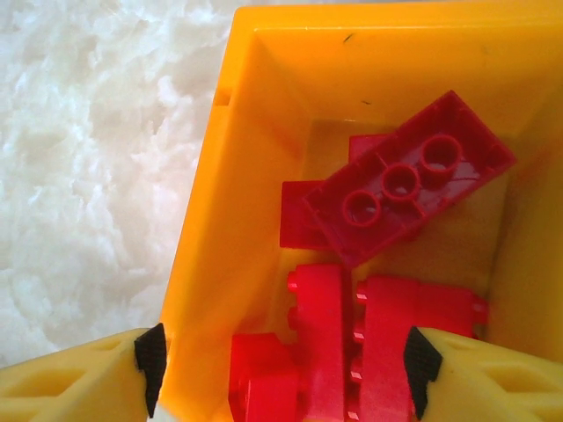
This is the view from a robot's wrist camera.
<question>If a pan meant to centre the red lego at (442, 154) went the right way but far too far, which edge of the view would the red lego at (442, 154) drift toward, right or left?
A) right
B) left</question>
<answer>B</answer>
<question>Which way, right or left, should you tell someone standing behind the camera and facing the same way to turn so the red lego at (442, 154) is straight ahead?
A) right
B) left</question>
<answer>A</answer>
